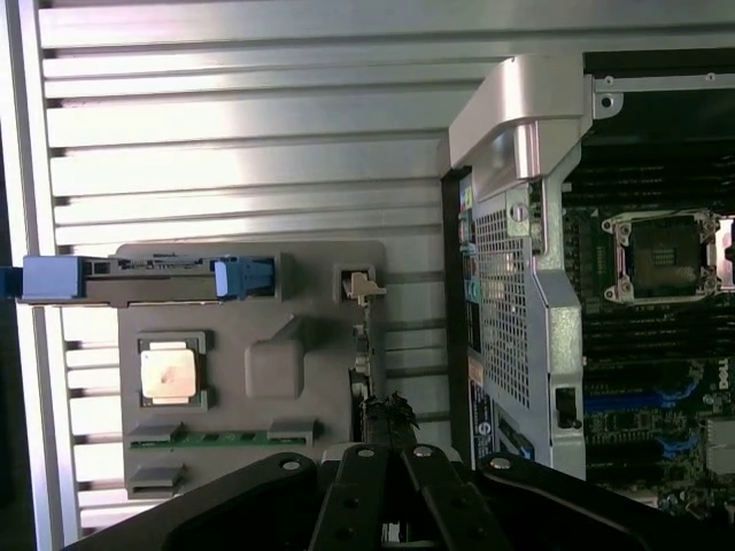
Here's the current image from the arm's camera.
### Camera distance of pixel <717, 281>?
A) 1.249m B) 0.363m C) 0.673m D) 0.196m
B

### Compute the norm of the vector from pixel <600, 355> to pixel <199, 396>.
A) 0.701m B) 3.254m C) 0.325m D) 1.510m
C

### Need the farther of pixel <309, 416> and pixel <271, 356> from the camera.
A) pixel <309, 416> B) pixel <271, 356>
A

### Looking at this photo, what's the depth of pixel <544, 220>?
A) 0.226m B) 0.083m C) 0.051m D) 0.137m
A

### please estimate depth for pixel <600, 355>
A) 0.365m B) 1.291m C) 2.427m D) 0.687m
A

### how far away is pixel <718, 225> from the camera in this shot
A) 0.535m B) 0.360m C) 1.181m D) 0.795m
B

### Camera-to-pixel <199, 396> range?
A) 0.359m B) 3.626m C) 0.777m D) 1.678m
A

